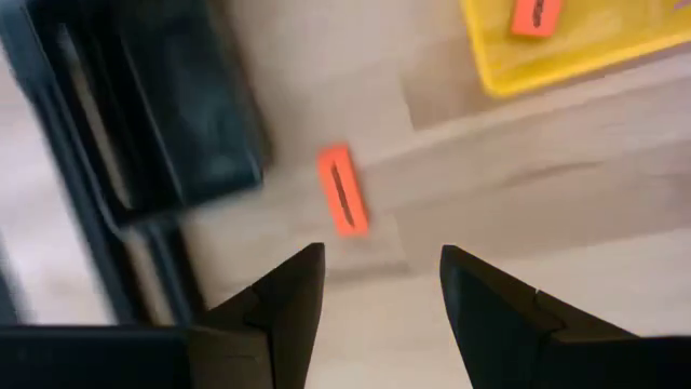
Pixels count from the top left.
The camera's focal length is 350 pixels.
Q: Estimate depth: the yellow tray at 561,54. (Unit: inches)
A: 7.7in from the camera.
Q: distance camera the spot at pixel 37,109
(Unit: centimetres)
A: 26.2cm from the camera.
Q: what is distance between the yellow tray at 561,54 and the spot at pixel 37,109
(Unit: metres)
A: Estimated: 0.363m.
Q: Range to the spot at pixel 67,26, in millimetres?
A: Close to 235mm.
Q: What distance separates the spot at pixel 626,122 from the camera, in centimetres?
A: It's roughly 19.6cm from the lens.
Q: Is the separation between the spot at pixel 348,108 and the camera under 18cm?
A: No.
